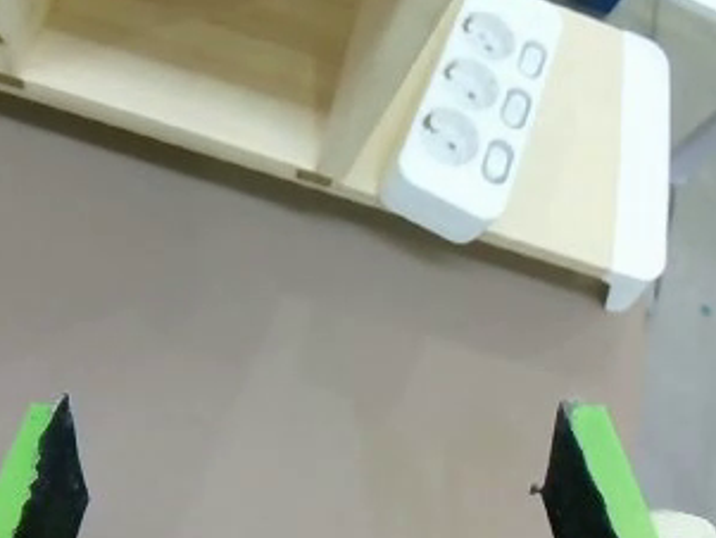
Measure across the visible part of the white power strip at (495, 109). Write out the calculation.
Real size ~ 6.9 cm
Edges: (429, 81), (532, 125)
Apparent size = sqrt((532 - 429)**2 + (125 - 81)**2) = 112 px
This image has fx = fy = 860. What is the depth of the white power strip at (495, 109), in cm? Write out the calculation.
Depth = focal length * real size / apparent size = 860 * 6.9 / 112 = 53.0 cm
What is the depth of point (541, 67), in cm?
53.5
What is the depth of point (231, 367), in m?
0.510
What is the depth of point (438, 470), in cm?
50.6
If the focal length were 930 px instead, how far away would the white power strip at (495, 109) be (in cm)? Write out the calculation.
Depth = focal length * real size / apparent size = 930 * 6.9 / 112 = 57.3 cm
